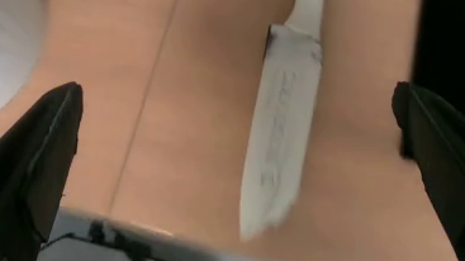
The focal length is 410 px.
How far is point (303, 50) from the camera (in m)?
0.314
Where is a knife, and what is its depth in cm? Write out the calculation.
Pixel: (288, 104)
Opposite edges: (263, 68), (320, 79)
Span in pixels = sqrt((320 - 263)**2 + (79 - 68)**2) = 58 px
Real span ~ 4.4 cm
Depth = focal length * real span / span in pixels = 410 * 4.4 / 58 = 31.1 cm
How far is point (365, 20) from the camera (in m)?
0.335
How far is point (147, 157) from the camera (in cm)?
31.8
